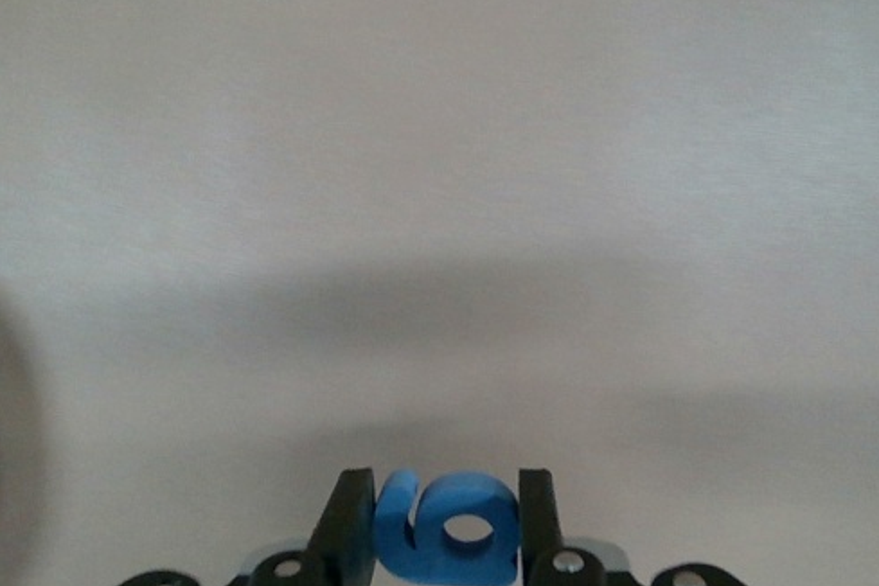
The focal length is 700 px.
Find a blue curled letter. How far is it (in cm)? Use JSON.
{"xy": [417, 552], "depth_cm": 15.0}
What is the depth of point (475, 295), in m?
0.251
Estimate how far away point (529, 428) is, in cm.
25.0
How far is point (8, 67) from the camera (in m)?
0.273
